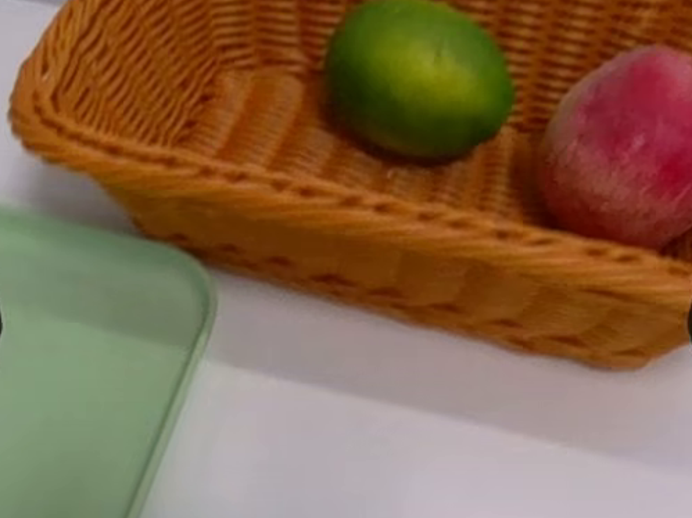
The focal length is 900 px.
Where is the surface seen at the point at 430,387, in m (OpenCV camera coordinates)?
(0.033, 0.051, 0.356)

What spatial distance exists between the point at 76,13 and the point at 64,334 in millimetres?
125

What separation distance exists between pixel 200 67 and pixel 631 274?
0.24 m

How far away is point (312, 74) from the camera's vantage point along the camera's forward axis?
18.16 inches

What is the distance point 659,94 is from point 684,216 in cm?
4.8

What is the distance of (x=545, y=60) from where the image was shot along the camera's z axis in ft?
1.43

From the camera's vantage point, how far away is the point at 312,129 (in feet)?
1.43

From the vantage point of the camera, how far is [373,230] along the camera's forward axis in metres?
0.29

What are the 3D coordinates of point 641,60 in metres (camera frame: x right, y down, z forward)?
(0.113, -0.076, 0.366)

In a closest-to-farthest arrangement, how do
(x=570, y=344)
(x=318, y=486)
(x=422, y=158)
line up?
1. (x=318, y=486)
2. (x=570, y=344)
3. (x=422, y=158)

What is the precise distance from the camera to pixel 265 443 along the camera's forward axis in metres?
0.33

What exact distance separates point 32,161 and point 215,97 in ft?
0.31

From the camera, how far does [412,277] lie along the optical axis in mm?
344

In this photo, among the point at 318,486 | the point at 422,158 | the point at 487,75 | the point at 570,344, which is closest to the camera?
the point at 318,486

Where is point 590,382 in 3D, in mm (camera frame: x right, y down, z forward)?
(97, 50, 367)

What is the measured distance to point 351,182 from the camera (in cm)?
41.6

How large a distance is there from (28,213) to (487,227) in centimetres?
19.8

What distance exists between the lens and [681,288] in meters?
0.29

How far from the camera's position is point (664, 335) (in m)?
0.34

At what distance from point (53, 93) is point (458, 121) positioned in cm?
16.6

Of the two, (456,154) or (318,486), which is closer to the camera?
(318,486)

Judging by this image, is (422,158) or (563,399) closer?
(563,399)

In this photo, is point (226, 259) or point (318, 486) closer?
point (318, 486)
